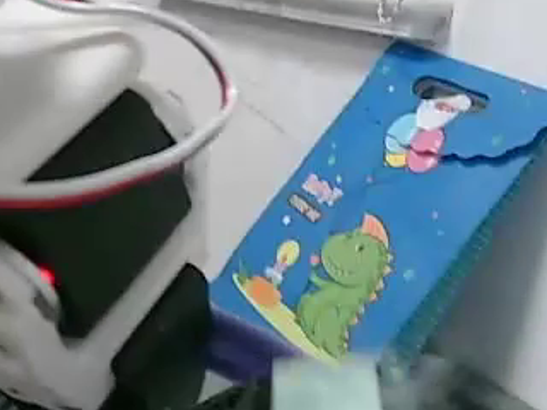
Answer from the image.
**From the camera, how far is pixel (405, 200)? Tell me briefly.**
Along the camera's viewing axis, pixel (405, 200) is 54.7 centimeters out.

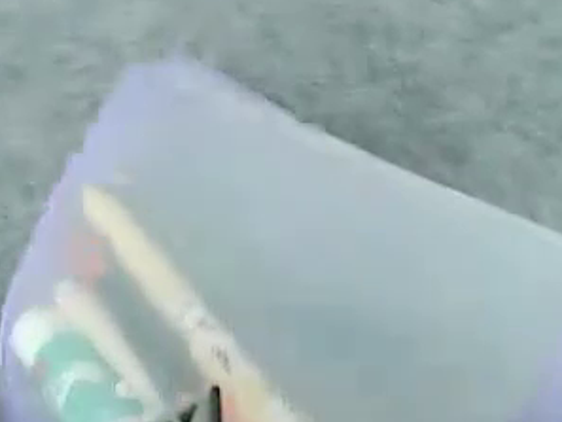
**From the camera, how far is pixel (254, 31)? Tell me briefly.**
Along the camera's viewing axis, pixel (254, 31) is 35.3 centimeters out.

